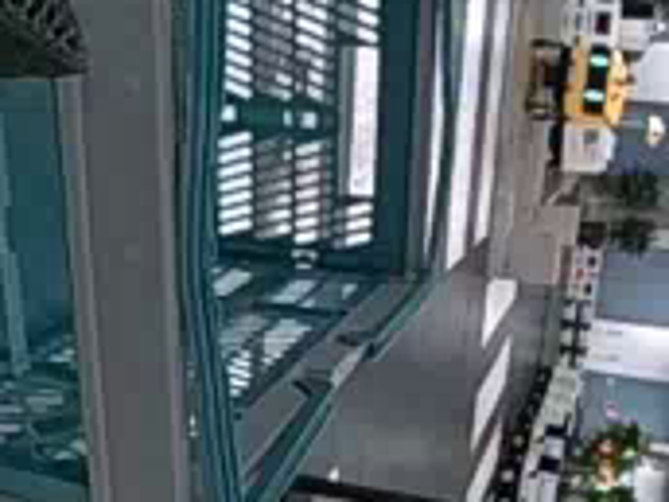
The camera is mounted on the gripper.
Operator: Tell me which of point (332, 293) and point (554, 110) is more distant from the lens.
Robot: Point (554, 110)
Operator: Estimate depth: point (285, 223). Report lengths in meters.
Robot: 0.53 m
Operator: Work out how far point (511, 114) is from point (390, 103). Report lengths in meters.
Robot: 6.11 m
Operator: Which of point (394, 398) or point (577, 321) is the shorter distance from the camera?
Robot: Point (394, 398)
Operator: Estimate the camera's range to point (390, 103). Report lengths in meters.
Robot: 0.49 m
Operator: Please report the distance between the lens and point (511, 114). Report lengths in meters.
Robot: 6.39 m
